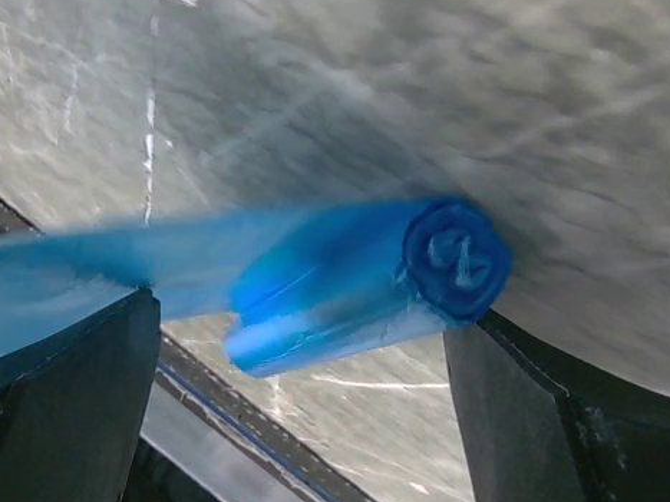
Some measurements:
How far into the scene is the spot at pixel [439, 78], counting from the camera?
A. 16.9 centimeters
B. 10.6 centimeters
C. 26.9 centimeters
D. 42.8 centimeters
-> B
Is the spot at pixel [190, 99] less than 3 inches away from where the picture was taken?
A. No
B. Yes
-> A
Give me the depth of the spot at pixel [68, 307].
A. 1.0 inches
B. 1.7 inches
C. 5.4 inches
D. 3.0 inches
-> C
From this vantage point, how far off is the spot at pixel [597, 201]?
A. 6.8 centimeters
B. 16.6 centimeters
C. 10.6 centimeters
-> C
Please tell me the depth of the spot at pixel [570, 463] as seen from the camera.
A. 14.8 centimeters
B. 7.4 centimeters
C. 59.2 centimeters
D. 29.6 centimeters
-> B
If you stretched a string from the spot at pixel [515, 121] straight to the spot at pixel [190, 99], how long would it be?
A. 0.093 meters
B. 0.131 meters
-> A
